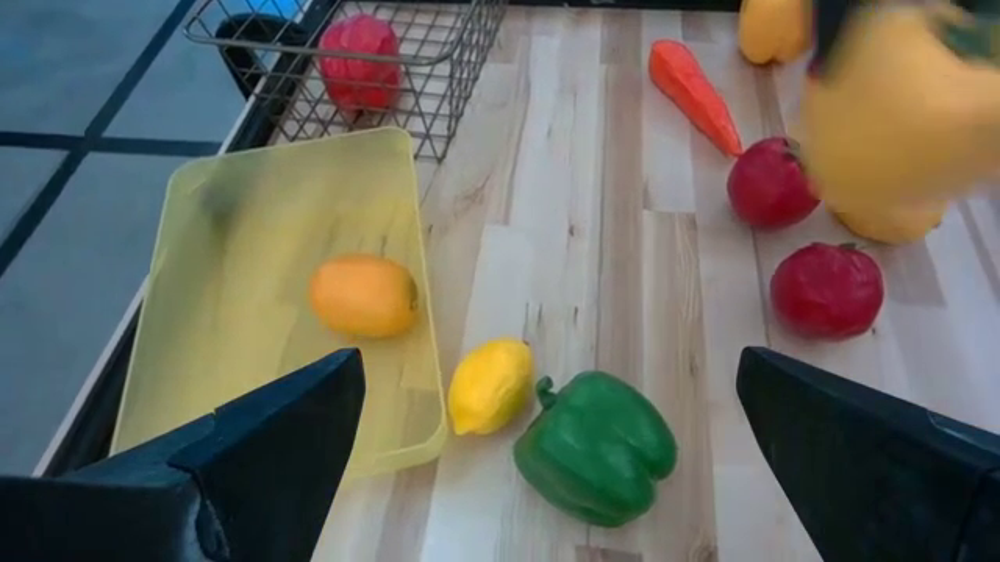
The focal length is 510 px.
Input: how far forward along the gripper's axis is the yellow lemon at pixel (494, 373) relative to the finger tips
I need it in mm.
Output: ~180 mm
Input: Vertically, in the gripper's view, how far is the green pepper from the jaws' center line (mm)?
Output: down by 114 mm
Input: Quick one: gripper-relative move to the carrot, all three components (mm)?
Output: right by 152 mm, up by 78 mm, forward by 415 mm
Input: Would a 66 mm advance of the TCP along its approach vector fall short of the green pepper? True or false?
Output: true
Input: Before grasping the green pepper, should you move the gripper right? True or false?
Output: true
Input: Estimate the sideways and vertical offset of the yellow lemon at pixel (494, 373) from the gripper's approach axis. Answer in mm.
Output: left by 17 mm, down by 103 mm
